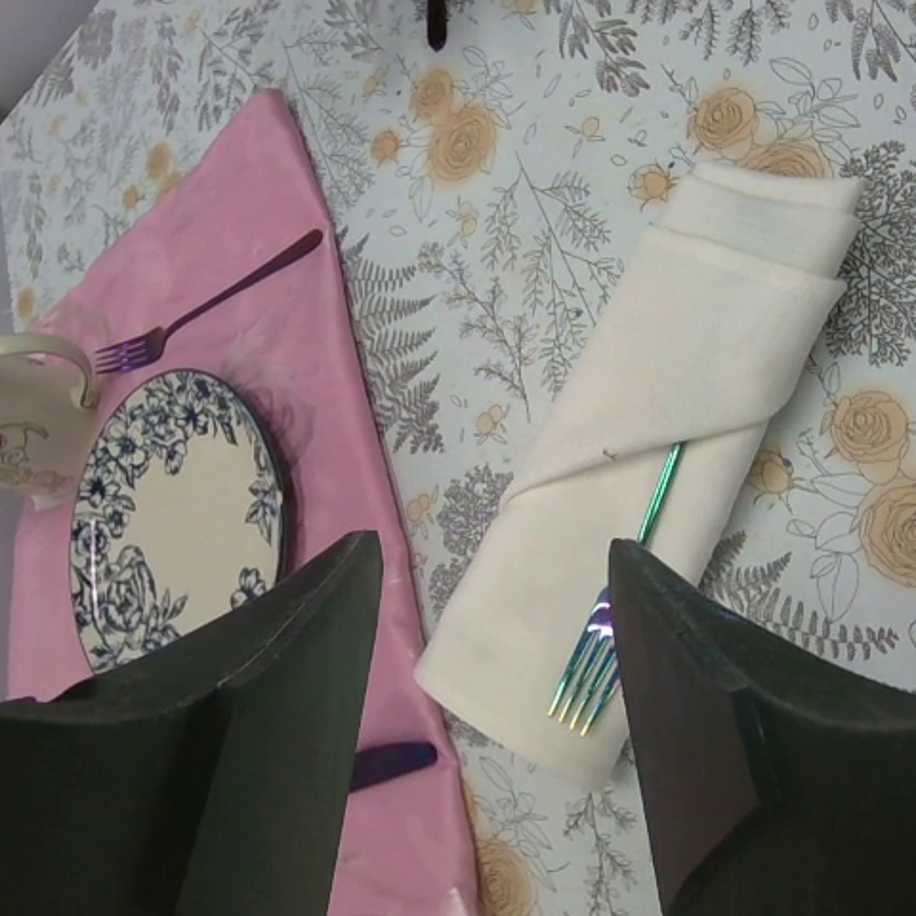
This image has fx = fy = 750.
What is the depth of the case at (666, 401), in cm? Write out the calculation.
Real size ≈ 24.4 cm
Edges: (502, 744), (775, 176)
Size in the image = sqrt((775 - 502)^2 + (744 - 176)^2) = 630 px
Depth = focal length * real size / size in the image = 750 * 24.4 / 630 = 29.0 cm
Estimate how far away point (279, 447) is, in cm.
43.4
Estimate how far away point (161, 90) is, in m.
0.56
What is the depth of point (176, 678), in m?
0.08
